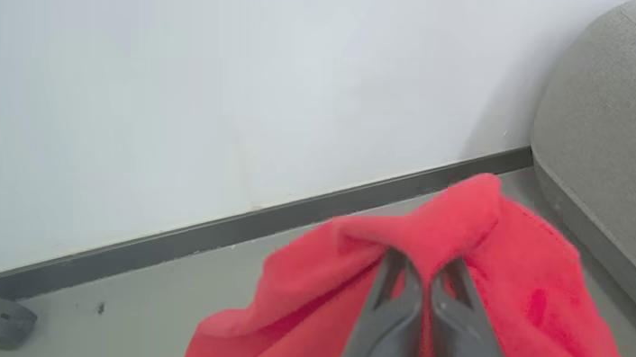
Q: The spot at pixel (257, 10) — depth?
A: 0.466 m
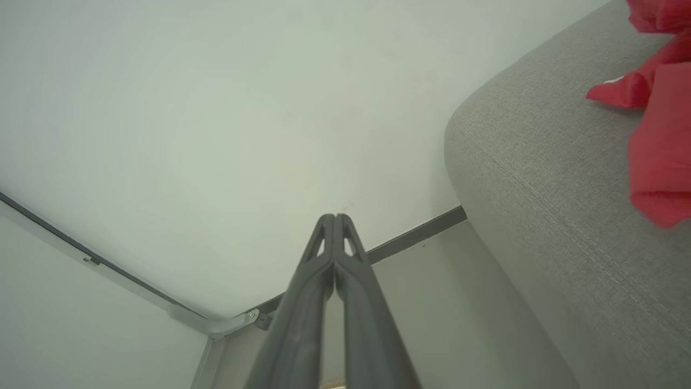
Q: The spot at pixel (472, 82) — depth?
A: 0.480 m
